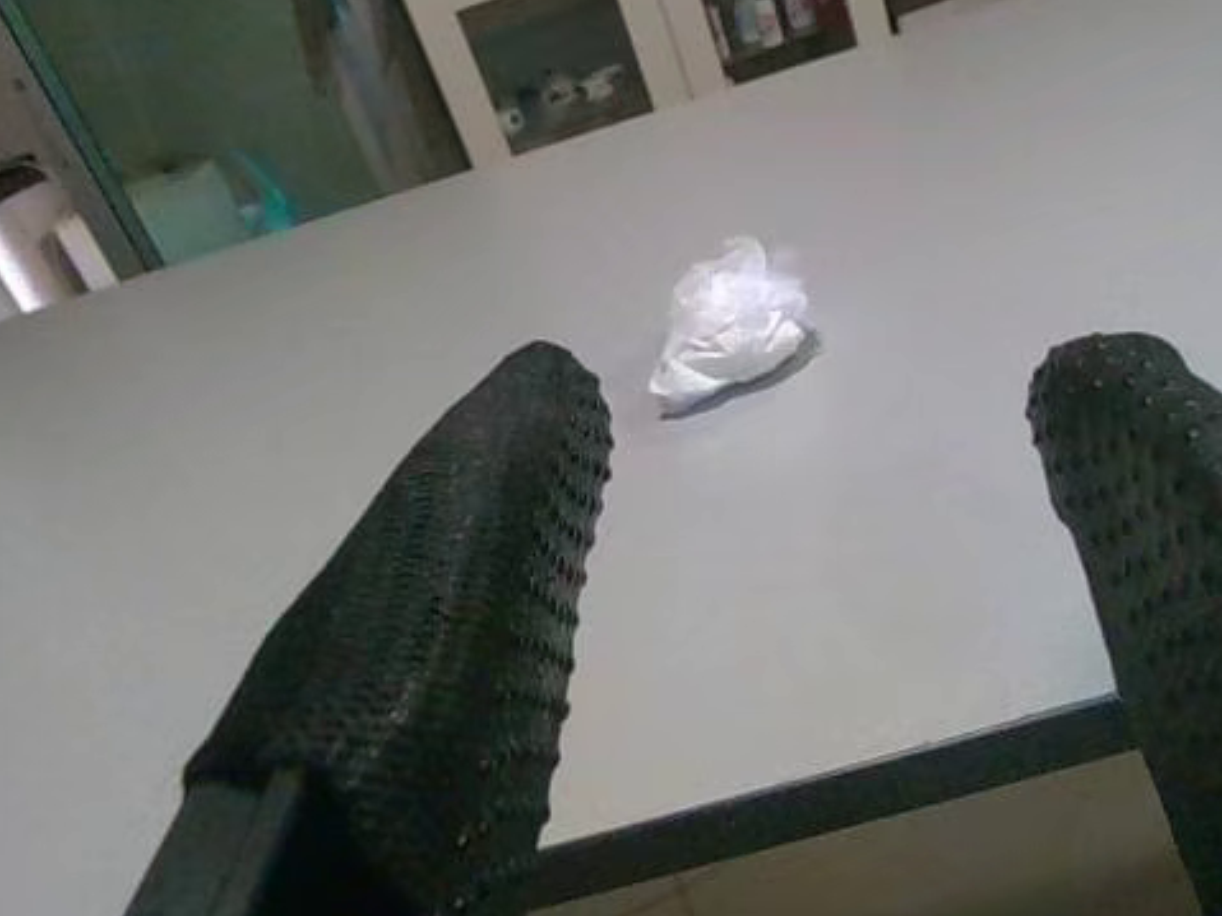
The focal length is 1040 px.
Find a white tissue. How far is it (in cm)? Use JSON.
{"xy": [738, 325], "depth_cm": 36.1}
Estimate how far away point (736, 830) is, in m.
0.22
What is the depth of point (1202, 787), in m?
0.07
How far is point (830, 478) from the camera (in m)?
0.32
